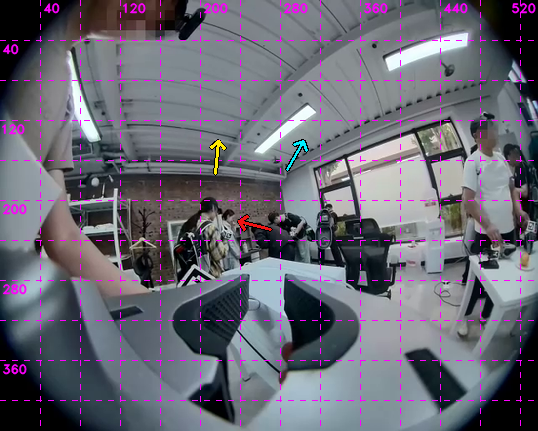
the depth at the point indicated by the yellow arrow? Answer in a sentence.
The z-distance from the camera to the point indicated by the yellow arrow is 7.3ft.
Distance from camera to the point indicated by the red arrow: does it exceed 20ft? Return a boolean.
False
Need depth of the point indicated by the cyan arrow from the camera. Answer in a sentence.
Relative to the camera, the point indicated by the cyan arrow sits at a depth of 8.7ft.
